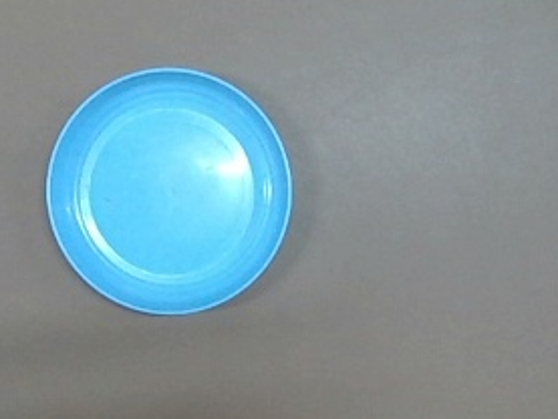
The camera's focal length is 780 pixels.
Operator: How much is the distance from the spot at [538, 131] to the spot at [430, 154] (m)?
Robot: 0.091
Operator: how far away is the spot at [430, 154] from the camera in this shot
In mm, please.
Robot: 651
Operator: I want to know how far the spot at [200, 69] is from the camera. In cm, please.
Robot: 64.8
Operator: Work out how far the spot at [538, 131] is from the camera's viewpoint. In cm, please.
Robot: 65.2
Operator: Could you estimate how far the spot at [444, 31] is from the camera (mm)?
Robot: 650
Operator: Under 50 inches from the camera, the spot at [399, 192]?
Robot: Yes.
